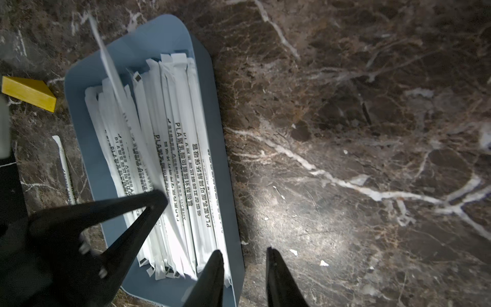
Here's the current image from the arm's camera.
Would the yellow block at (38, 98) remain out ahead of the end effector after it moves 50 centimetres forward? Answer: no
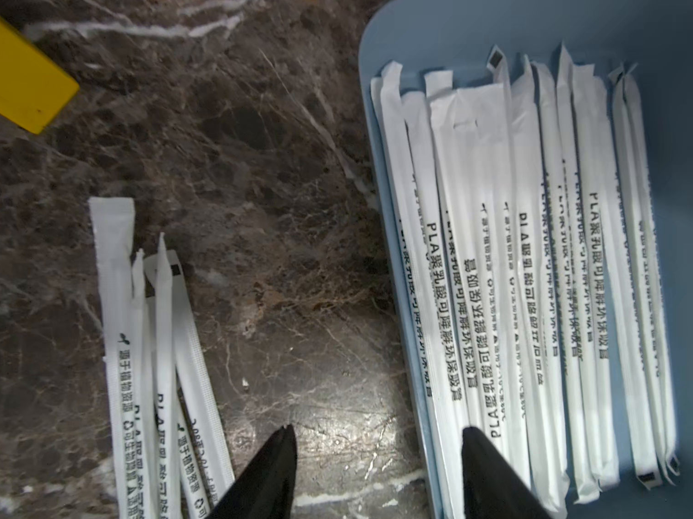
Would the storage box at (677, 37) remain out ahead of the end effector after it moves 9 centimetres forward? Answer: yes
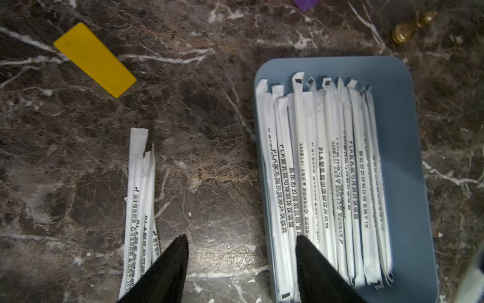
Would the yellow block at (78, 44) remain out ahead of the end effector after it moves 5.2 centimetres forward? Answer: yes
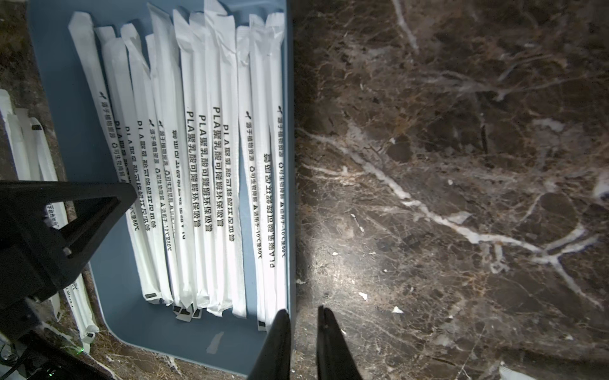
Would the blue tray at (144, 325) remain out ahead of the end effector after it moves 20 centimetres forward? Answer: no
